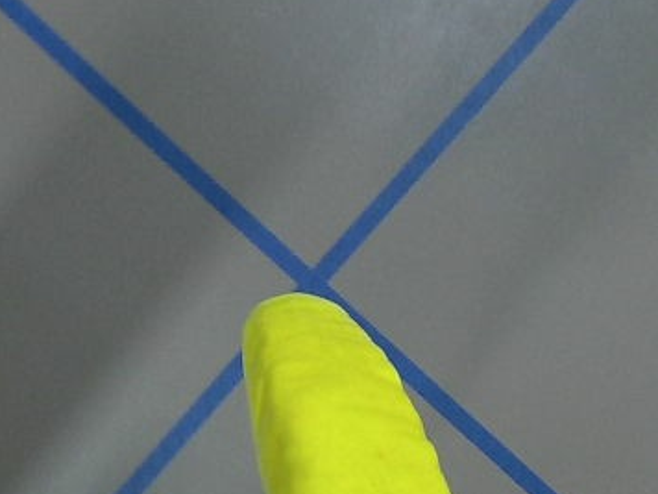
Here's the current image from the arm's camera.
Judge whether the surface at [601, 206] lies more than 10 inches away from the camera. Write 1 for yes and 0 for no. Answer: 1
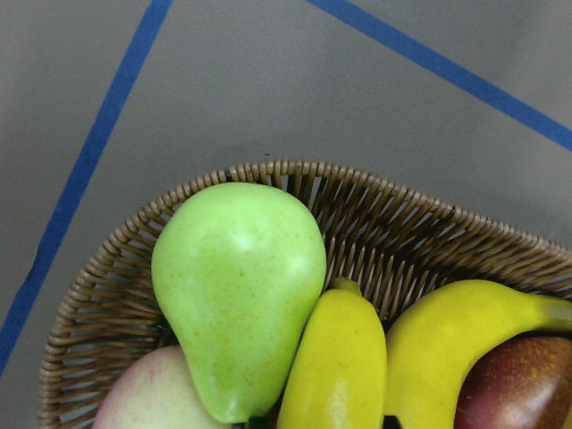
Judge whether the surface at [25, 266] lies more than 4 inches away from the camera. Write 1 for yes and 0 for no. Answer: 1
